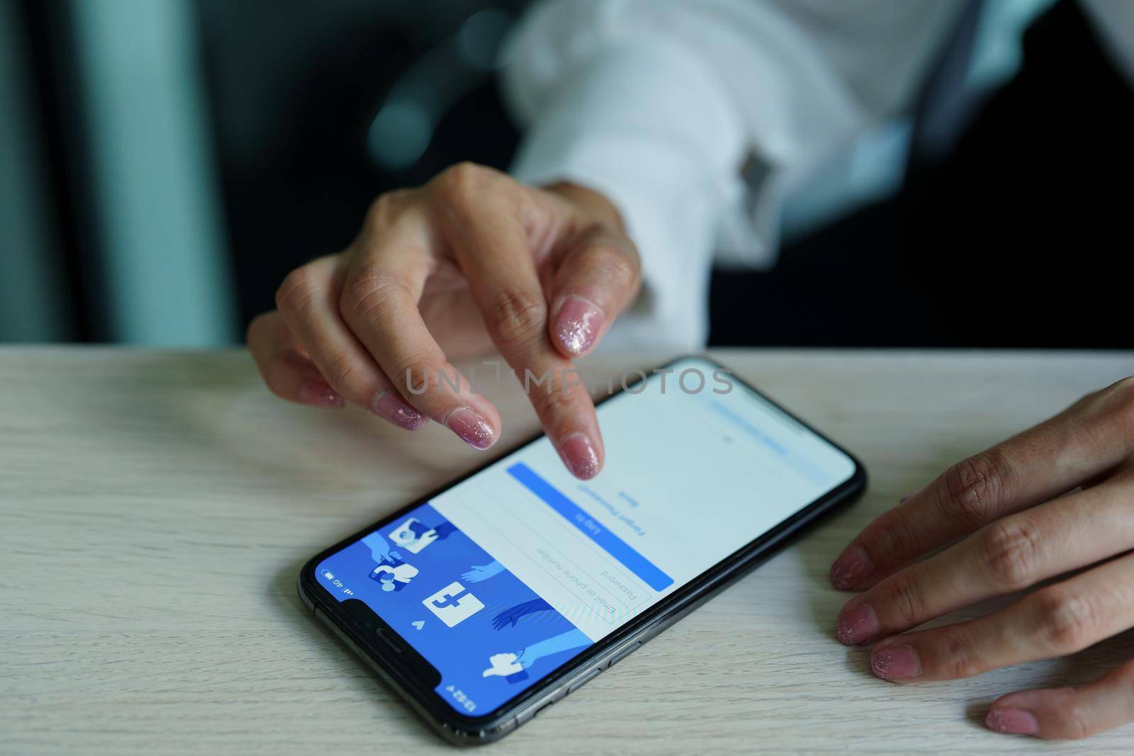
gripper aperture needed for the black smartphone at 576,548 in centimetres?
About 5.9 centimeters across.
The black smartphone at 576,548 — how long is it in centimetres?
Probably 13.0 centimeters.
